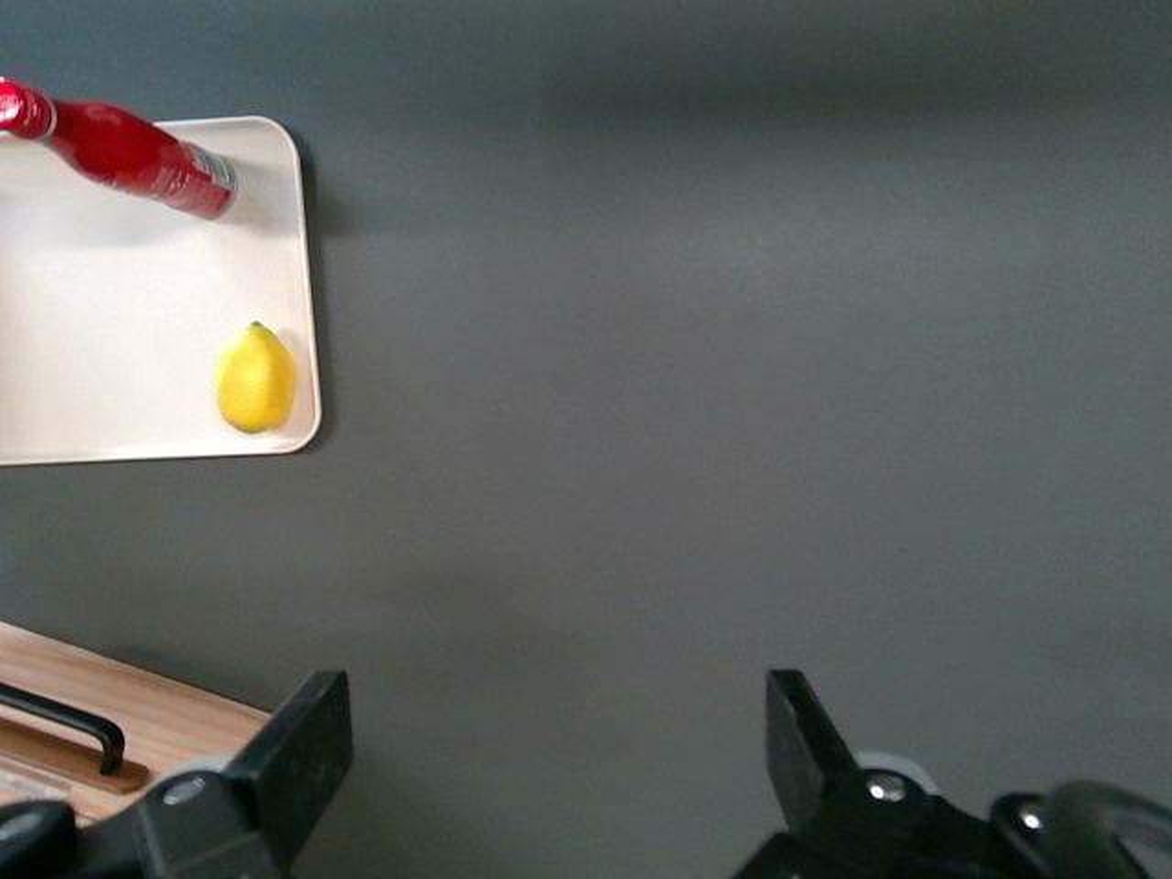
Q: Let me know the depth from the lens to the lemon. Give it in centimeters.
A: Approximately 53.2 cm.
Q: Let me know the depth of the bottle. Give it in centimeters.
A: Approximately 43.1 cm.
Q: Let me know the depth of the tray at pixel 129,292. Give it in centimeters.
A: Approximately 57.3 cm.
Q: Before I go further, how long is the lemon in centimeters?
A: Approximately 8.3 cm.
